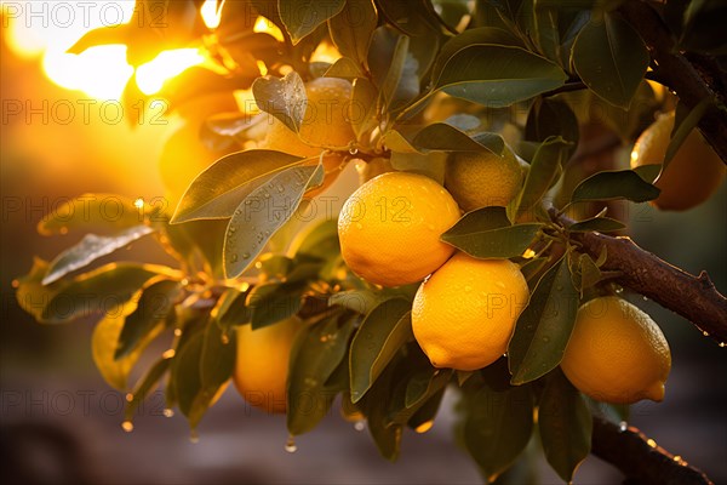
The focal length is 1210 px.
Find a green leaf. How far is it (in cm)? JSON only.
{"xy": [99, 290], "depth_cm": 81.4}
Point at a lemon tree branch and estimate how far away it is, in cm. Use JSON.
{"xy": [659, 280], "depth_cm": 62.9}
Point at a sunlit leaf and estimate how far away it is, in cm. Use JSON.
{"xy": [229, 183], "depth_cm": 62.8}
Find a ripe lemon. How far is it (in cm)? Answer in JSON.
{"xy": [396, 228], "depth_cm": 59.9}
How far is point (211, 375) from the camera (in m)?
0.763
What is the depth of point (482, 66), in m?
0.621
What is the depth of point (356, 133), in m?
0.646
